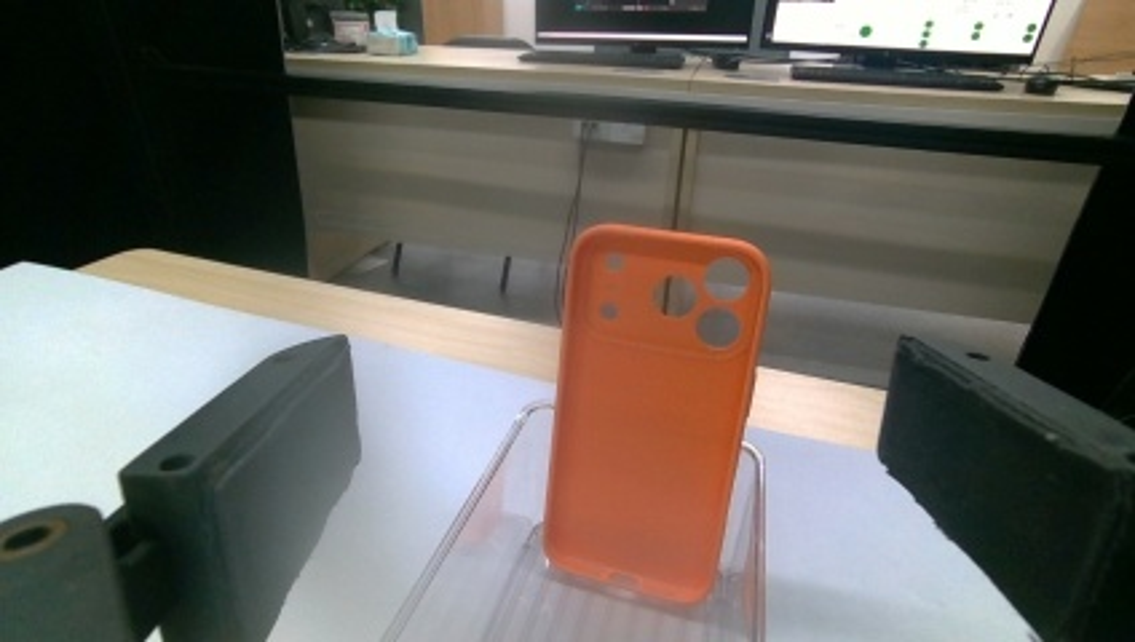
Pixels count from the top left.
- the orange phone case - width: 7.4 centimeters
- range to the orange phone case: 22.6 centimeters
